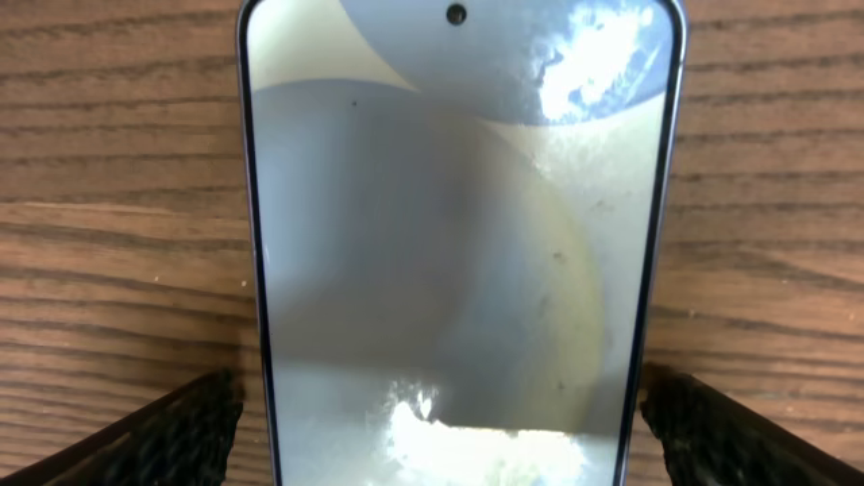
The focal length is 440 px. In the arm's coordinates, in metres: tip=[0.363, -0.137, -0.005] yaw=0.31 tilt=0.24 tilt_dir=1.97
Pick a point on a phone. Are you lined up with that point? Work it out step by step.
Phone: at (461, 123)
Where the gripper would land: (429, 391)
Gap right in the image ≈ 0.006 m
Gap up in the image ≈ 0.058 m
Image right, in the arm's axes = (cos(yaw), sin(yaw)) = (cos(0.31), sin(0.31)) = (0.952, 0.305)
Image up, in the arm's axes = (-sin(yaw), cos(yaw)) = (-0.305, 0.952)
Move = gap right · image right + gap up · image up = 0.006 · (0.952, 0.305) + 0.058 · (-0.305, 0.952) = (-0.012, 0.057) m
Goal = tip + move = (0.363, -0.137) + (-0.012, 0.057) = (0.351, -0.080) m
Length of the move = √((-0.012)² + 0.057²) = 0.058 m
Lined up (within 0.02 m)? 0.058 ≥ 0.02, so no
